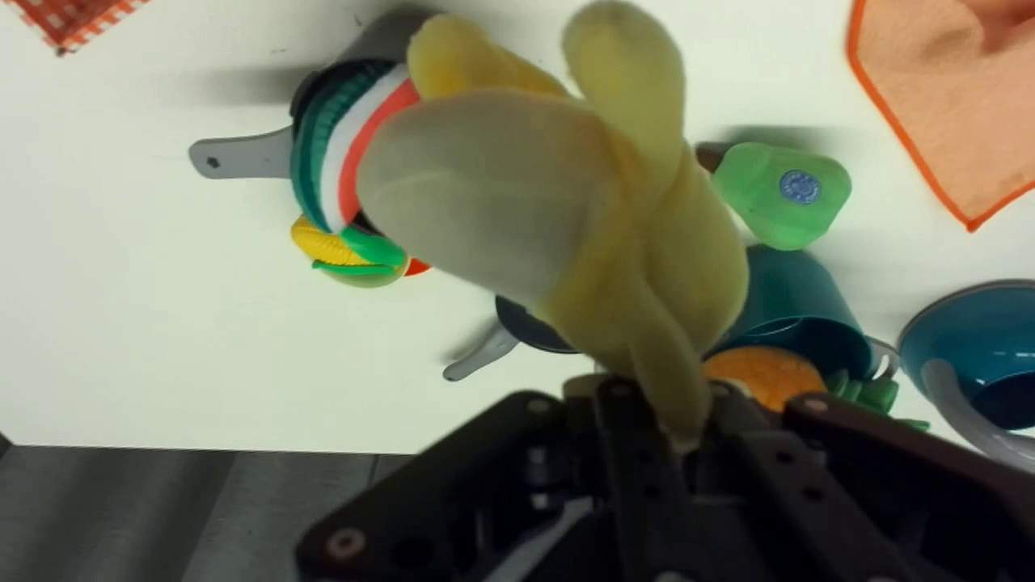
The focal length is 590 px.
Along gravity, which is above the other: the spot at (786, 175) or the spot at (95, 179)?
spot at (786, 175)
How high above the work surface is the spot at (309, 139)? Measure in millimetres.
95
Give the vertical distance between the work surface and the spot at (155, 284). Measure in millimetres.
0
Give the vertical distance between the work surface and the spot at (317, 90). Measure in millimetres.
79
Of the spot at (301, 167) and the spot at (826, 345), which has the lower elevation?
spot at (826, 345)
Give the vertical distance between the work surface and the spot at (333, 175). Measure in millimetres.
105
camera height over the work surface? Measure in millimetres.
363
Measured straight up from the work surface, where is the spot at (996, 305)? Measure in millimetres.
16
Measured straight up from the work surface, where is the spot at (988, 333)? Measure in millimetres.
37
